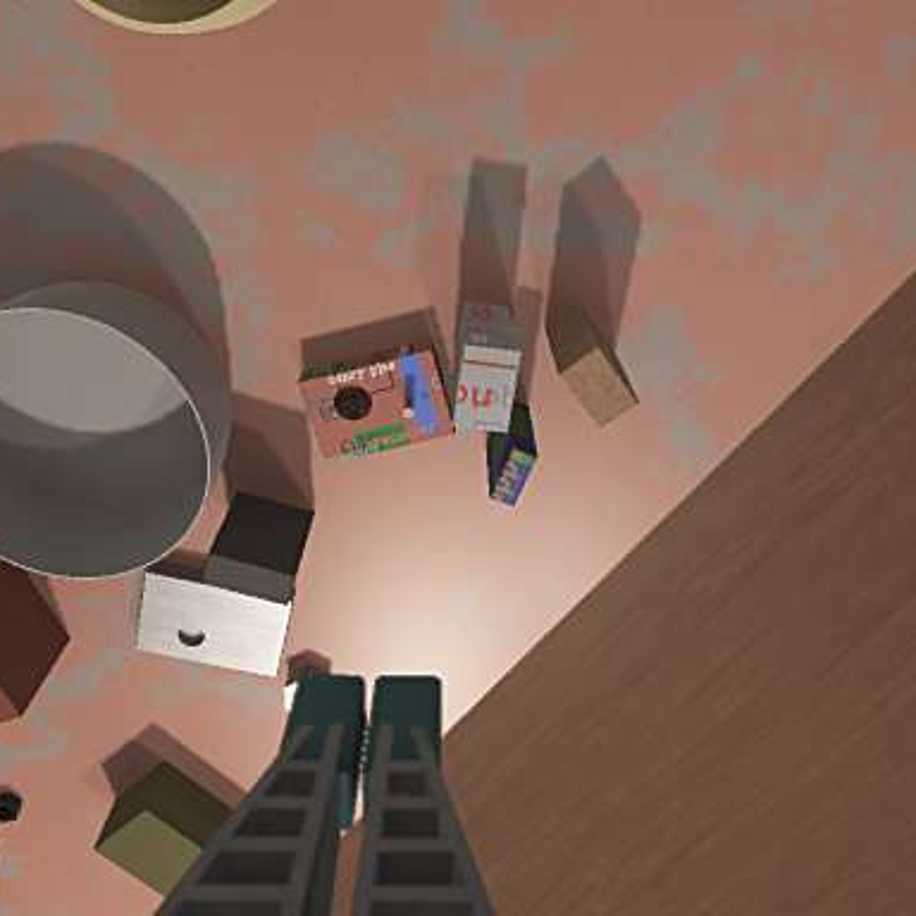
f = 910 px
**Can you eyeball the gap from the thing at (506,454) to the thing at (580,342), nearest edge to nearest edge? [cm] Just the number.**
3

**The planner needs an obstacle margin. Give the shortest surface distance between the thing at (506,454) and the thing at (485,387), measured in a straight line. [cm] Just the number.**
1

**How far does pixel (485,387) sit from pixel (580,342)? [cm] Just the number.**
5

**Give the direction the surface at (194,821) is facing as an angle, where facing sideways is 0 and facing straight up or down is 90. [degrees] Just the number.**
0

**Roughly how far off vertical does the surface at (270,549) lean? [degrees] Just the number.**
0

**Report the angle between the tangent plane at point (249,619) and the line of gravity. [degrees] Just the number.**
90

